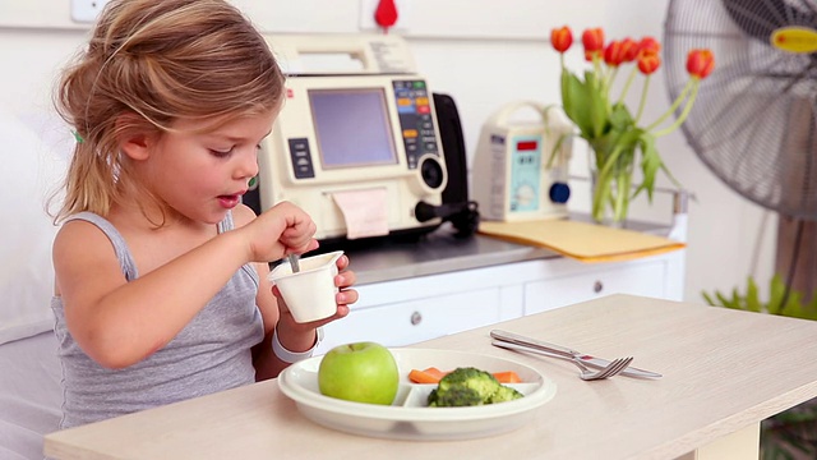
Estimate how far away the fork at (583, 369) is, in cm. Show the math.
Opposite edges: (492, 344), (632, 362)
Physical size ≈ 14.3 cm
Apparent size = √((632 - 492)² + (362 - 344)²) = 141 px
Focal length ≈ 1180 px
Distance = focal length × physical size / apparent size = 1180 × 14.3 / 141 = 119.7 cm
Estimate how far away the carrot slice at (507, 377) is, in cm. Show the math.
Opposite edges: (494, 377), (520, 377)
Physical size ≈ 2.4 cm
Apparent size = 520 - 494 = 26 px
Distance = focal length × physical size / apparent size = 1180 × 2.4 / 26 = 108.9 cm
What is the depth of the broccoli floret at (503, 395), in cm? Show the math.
Opposite edges: (487, 401), (523, 395)
Physical size ≈ 3.1 cm
Apparent size = √((523 - 487)² + (401 - 395)²) = 36 px
Distance = focal length × physical size / apparent size = 1180 × 3.1 / 36 = 101.6 cm
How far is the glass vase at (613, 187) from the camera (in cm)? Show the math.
Opposite edges: (633, 156), (624, 227)
Physical size ≈ 15.1 cm
Apparent size = √((633 - 624)² + (227 - 156)²) = 72 px
Distance = focal length × physical size / apparent size = 1180 × 15.1 / 72 = 247.5 cm
